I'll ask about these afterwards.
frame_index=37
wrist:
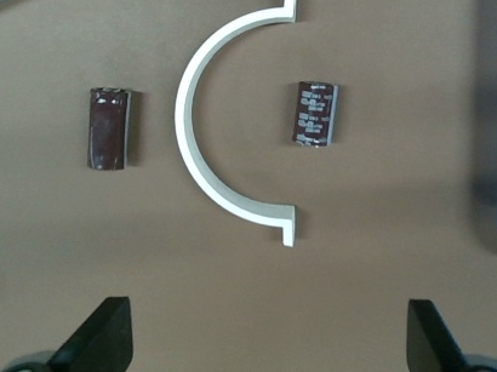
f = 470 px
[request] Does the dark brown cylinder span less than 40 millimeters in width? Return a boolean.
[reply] true
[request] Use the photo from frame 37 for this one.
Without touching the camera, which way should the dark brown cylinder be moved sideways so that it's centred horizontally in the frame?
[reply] right
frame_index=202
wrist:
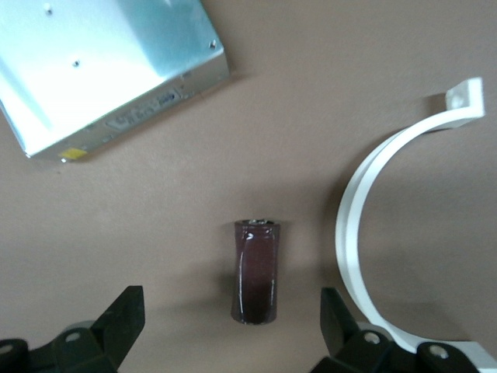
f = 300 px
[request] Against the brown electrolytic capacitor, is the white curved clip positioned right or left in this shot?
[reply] right
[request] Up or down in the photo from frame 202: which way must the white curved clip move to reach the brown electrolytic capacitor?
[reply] down
